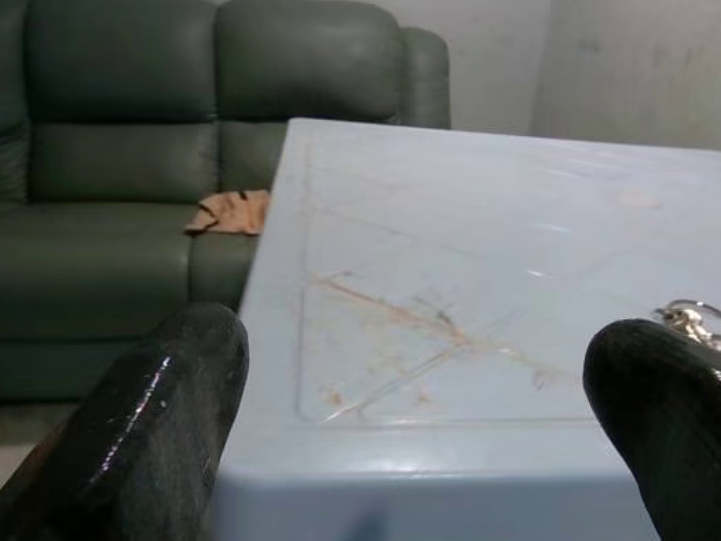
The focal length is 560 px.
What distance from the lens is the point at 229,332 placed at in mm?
92

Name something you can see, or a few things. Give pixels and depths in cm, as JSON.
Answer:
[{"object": "keys", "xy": [698, 321], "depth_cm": 33.3}]

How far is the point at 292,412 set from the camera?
0.226 metres

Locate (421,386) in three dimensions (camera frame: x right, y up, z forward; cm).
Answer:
(2.9, -5.3, 25.6)

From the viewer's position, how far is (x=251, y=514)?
18.7 cm

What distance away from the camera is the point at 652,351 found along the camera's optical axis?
83 mm

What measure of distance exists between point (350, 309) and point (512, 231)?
0.219 meters

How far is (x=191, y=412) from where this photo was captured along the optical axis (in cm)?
7.5

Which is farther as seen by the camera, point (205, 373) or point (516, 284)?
point (516, 284)

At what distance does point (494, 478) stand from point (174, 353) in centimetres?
16.5

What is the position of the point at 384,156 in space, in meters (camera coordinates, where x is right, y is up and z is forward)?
(0.032, 0.147, 0.717)

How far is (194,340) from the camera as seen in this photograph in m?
0.082

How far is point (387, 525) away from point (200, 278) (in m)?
0.964

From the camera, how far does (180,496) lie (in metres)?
0.072

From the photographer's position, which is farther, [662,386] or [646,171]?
[646,171]

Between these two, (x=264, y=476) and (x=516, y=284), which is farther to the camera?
(x=516, y=284)

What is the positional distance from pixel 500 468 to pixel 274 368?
0.353 ft

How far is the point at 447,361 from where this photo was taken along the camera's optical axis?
0.910 feet
